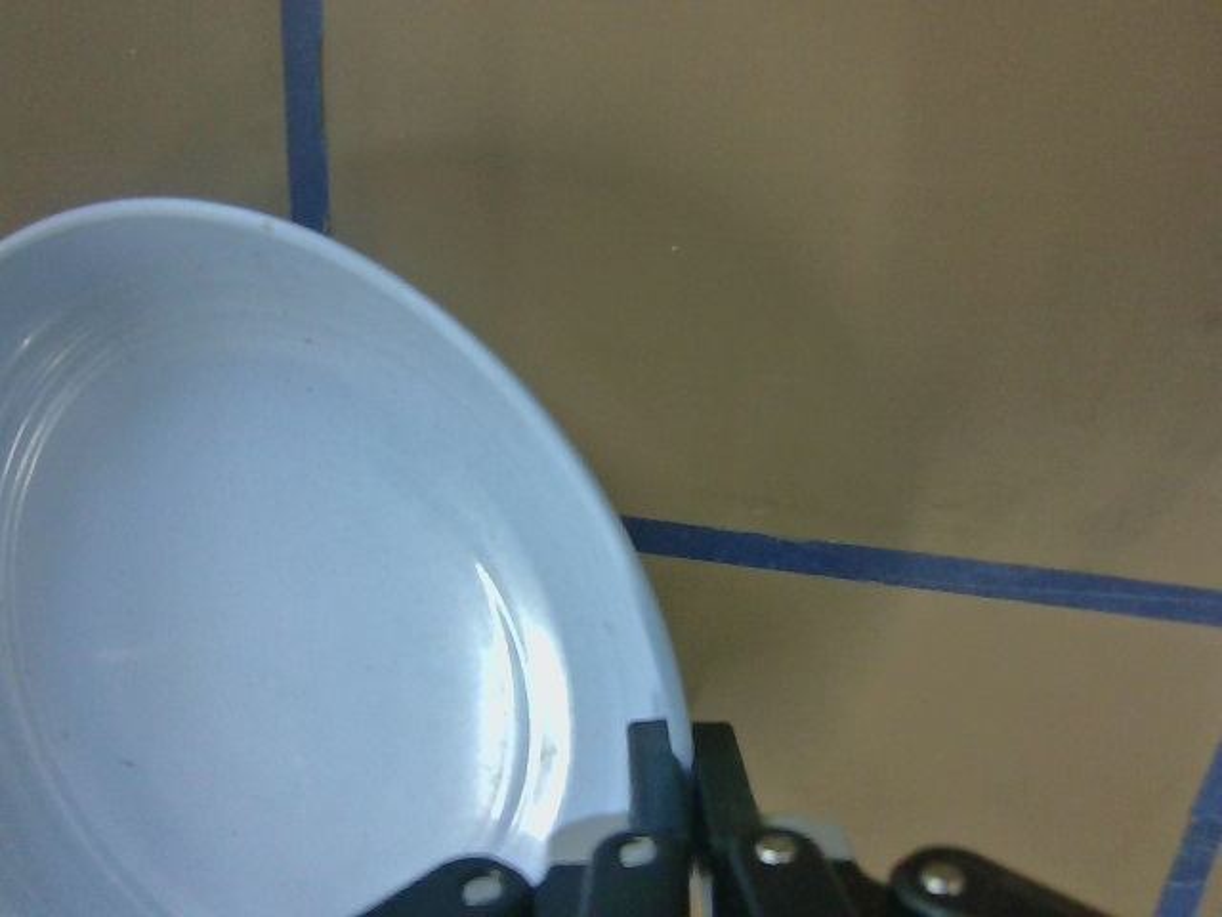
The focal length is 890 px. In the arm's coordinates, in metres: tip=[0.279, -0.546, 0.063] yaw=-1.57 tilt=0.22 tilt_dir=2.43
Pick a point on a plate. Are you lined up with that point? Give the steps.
Plate: at (333, 639)
Spot straight below the gripper: (700, 614)
Error right in the image ~ -0.078 m
Error up in the image ~ 0.009 m (measured in the arm's xy plane; from this camera angle, the point appears below the landing spot)
Image right, in the arm's axes = (cos(yaw), sin(yaw)) = (cos(-1.57), sin(-1.57)) = (0.001, -1.000)
Image up, in the arm's axes = (-sin(yaw), cos(yaw)) = (1.000, 0.001)
Move = error right * image right + error up * image up = -0.078 * (0.001, -1.000) + 0.009 * (1.000, 0.001) = (0.009, 0.078) m
Goal = tip + move = (0.279, -0.546) + (0.009, 0.078) = (0.288, -0.468) m
Distance to move = sqrt(0.009**2 + 0.078**2) = 0.079 m
Lined up (within 0.02 m)? 0.079 >= 0.02, so no
